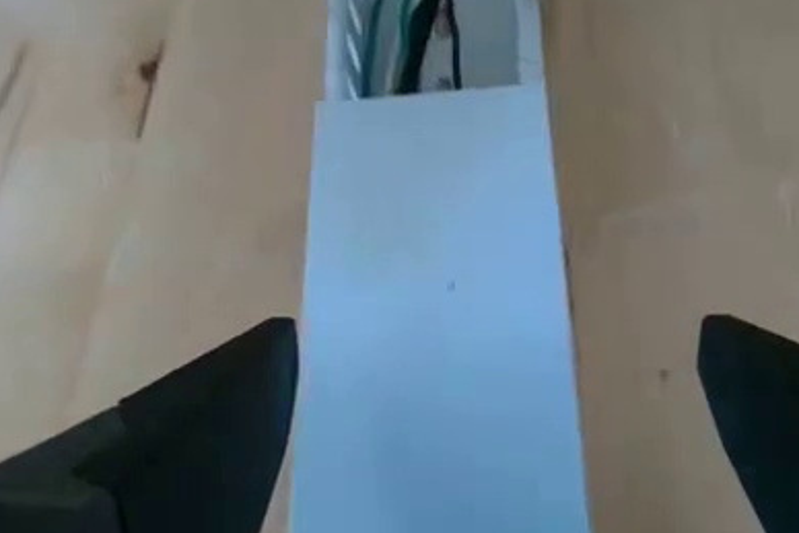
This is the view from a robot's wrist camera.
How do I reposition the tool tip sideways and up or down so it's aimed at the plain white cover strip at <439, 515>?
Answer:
left by 11 millimetres, then down by 26 millimetres
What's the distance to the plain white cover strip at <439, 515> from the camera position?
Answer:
~113 millimetres
